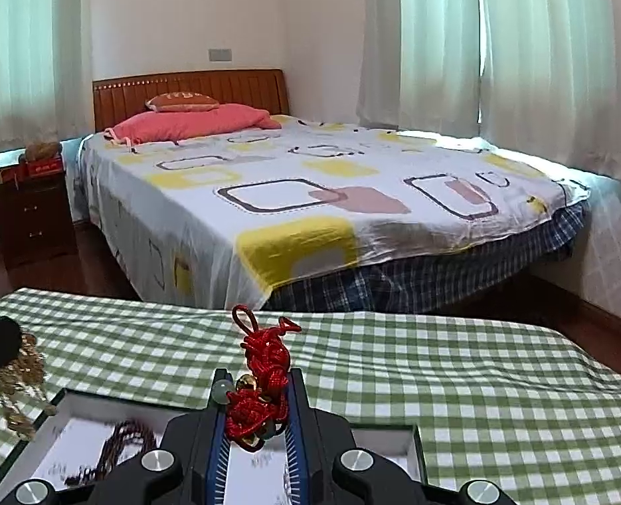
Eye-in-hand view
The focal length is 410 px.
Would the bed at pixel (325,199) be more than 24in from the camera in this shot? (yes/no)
Yes.
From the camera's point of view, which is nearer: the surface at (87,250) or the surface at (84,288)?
The surface at (84,288).
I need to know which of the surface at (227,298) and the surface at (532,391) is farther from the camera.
The surface at (227,298).
